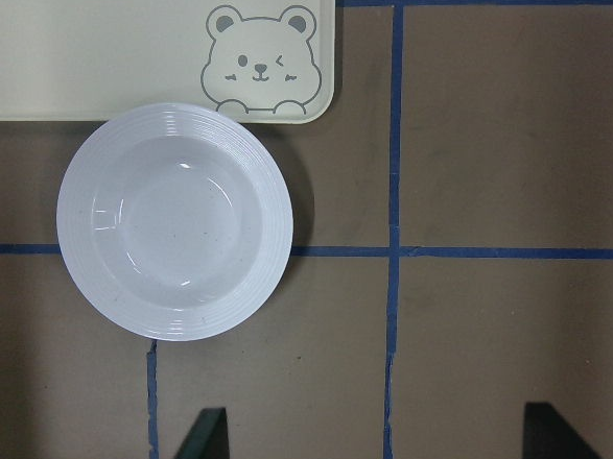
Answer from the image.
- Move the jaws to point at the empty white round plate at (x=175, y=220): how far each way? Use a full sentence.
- The end effector points straight at the empty white round plate after shifting 17.2 centimetres left and 4.9 centimetres up.
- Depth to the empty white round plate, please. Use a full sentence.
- From where the picture was taken, the empty white round plate is about 47.8 centimetres away.
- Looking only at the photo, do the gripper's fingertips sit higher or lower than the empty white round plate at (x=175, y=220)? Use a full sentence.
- In the photo, the gripper's fingertips appear lower than the empty white round plate at (x=175, y=220).
